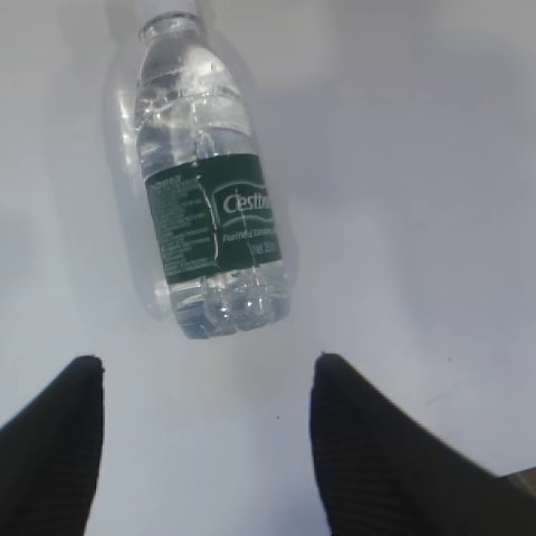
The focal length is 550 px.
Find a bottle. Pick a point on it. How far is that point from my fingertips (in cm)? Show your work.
Where the fingertips would meet: pixel (207, 394), depth ≈ 12.0 cm
Bottle: pixel (208, 194), depth ≈ 25.0 cm
Forward = object depth − fingertip depth = 25.0 − 12.0 = 13.0 cm
Right of the fingertips ≈ 0.3 cm
Down from the fingertips ≈ -5.7 cm
Distance = √(forward² + right² + down²) = √(13.0² + 0.3² + (-5.7)²) = 14.2 cm
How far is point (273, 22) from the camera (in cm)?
31.6
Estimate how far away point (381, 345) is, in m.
0.310
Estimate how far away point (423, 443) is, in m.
0.084
